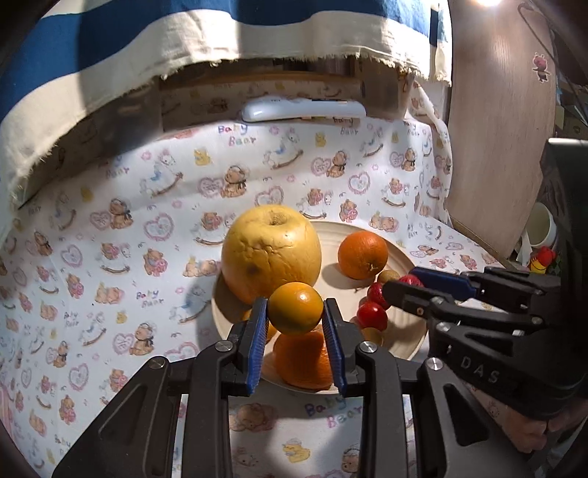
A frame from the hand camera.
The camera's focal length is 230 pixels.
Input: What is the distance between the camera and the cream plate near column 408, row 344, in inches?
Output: 5.9 inches
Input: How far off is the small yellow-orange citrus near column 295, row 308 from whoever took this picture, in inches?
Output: 4.1 inches
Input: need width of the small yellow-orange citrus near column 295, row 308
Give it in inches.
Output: 1.1 inches
